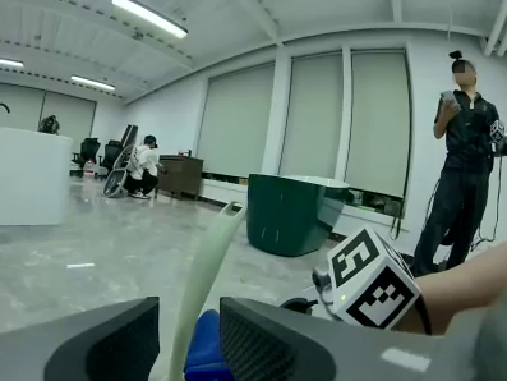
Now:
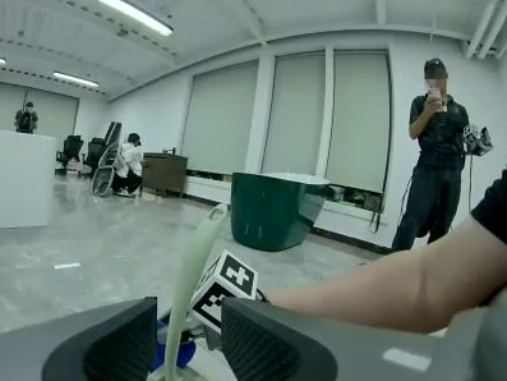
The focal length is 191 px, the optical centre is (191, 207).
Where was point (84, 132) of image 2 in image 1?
[101, 134]
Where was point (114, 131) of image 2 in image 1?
[130, 133]
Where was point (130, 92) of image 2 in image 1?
[147, 95]
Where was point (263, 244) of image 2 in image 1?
[280, 249]
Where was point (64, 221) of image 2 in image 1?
[78, 221]
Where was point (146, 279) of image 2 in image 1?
[157, 281]
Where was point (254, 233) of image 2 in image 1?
[271, 237]
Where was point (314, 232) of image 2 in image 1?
[333, 237]
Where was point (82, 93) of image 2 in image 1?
[99, 97]
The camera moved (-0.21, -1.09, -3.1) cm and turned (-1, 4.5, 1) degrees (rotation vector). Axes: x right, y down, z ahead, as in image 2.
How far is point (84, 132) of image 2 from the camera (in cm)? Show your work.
In image 1: (101, 134)
Lens distortion: too large to triangulate
Depth ≈ 539.0 cm
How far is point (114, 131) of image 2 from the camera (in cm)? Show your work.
In image 1: (130, 133)
Lens distortion: too large to triangulate
Depth ≈ 511.3 cm
